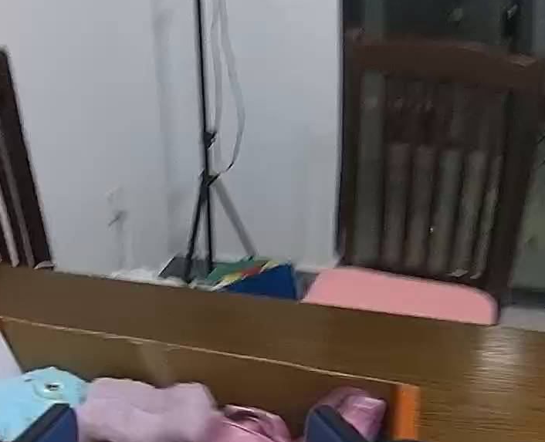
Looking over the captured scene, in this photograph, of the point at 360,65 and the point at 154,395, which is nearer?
the point at 154,395

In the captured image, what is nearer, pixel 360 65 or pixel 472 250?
pixel 360 65

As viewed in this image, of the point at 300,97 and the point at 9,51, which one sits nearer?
the point at 9,51

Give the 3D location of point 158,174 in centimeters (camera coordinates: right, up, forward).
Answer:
(-38.5, 16.1, 192.7)

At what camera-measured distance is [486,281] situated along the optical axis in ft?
3.719

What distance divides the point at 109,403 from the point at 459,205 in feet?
3.266

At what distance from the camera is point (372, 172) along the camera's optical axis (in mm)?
1261

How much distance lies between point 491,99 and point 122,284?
858 mm

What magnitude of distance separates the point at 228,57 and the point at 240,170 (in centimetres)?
38.5

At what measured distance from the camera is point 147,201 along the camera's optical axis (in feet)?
6.118

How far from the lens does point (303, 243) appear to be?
2012mm

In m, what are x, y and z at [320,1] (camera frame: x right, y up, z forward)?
(0.163, 0.682, 1.685)

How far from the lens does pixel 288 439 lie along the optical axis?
353 millimetres

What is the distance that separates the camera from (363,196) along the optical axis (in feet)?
4.360

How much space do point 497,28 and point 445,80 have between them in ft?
2.847

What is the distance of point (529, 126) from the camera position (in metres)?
1.000

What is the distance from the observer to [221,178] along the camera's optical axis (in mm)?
1906

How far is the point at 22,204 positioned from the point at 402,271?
82.9cm

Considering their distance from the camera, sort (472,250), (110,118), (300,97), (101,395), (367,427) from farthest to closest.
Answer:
(300,97) > (110,118) > (472,250) > (101,395) > (367,427)

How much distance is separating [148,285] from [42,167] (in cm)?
80.0

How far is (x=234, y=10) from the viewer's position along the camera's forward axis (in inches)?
67.77

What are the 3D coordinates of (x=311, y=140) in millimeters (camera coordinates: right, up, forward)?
(130, 265, 1864)

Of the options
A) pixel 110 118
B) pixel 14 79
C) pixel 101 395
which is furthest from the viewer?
pixel 110 118
